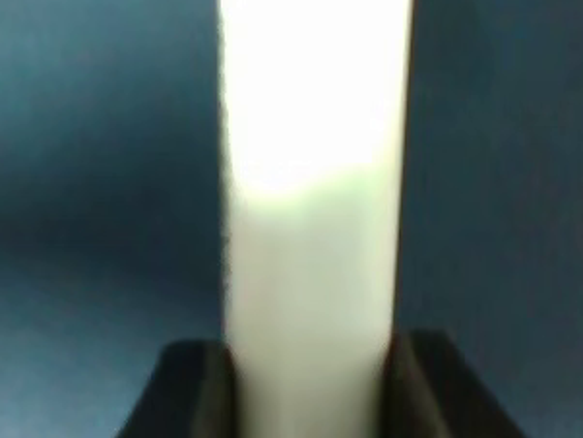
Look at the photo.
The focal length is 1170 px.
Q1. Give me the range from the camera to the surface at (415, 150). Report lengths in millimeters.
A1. Approx. 151 millimeters.

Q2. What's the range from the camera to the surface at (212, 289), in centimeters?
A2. Approx. 14.9 centimeters.

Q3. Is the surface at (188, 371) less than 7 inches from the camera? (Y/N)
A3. Y.

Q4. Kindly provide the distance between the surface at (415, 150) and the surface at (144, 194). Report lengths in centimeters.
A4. Approx. 3.5 centimeters.

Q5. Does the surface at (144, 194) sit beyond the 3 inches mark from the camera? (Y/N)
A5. Y.

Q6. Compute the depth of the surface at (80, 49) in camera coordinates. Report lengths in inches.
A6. Approx. 5.7 inches.

